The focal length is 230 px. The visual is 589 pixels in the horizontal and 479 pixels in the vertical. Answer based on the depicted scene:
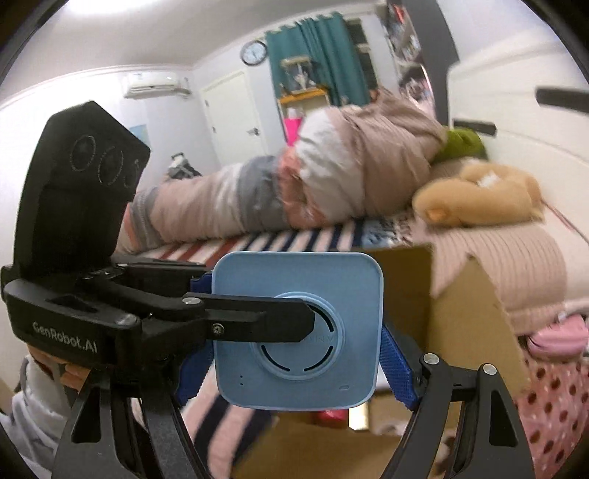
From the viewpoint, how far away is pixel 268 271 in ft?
0.331

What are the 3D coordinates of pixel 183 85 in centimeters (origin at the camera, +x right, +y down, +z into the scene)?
(-169.1, -252.9, 245.9)

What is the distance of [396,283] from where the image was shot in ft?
0.691

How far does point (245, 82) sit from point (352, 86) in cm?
153.7

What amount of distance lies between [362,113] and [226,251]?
2.162ft

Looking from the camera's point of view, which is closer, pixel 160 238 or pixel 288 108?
pixel 160 238

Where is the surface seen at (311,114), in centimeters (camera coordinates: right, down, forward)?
(5.5, -44.8, 64.4)

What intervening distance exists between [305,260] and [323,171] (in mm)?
516

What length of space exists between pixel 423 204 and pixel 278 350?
0.434 meters

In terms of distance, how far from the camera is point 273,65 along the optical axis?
2240 mm

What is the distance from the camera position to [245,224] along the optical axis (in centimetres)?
73.3

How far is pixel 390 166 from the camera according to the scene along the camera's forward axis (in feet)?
1.714

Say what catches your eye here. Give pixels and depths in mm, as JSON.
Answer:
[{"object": "blue box", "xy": [357, 331], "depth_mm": 95}]

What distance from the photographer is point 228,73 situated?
8.234 feet

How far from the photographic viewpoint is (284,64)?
80.52 inches

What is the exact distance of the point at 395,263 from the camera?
20.3 cm

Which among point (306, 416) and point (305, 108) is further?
point (305, 108)
